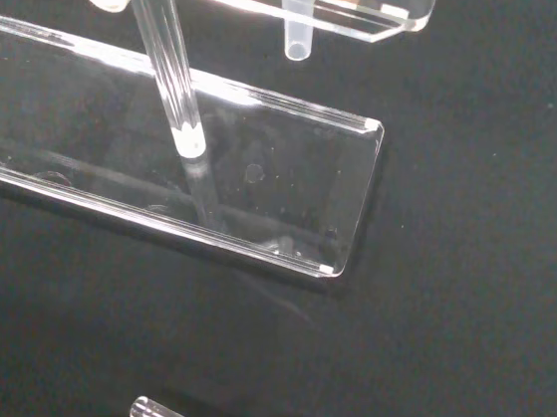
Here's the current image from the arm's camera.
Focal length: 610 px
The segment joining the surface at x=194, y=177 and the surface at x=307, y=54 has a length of one hundred twenty-six millimetres.
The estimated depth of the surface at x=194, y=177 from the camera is three hundred thirty-six millimetres.
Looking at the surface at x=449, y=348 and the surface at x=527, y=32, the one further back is the surface at x=527, y=32.
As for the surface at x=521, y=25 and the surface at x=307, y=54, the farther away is the surface at x=521, y=25.
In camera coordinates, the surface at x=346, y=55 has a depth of three hundred seventy-one millimetres.
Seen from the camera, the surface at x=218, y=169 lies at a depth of three hundred thirty-eight millimetres.
